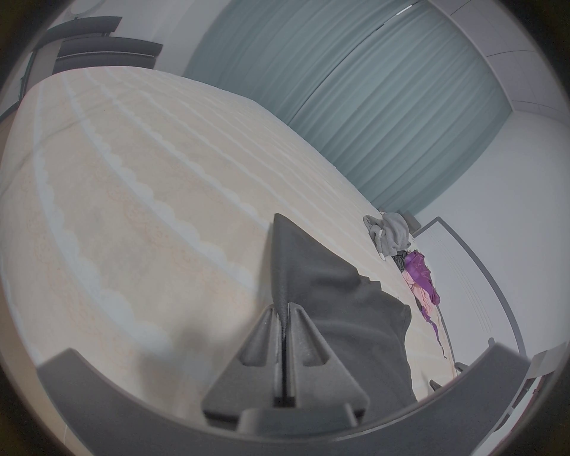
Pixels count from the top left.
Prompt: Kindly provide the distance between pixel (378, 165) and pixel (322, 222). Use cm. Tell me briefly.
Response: Estimated: 147.9 cm.

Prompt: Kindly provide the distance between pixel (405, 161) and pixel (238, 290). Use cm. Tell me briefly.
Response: Estimated: 179.8 cm.

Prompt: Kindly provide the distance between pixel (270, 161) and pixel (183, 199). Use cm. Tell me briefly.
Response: Estimated: 23.2 cm.

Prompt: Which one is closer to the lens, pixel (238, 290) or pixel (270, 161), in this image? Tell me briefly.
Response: Should be pixel (238, 290).

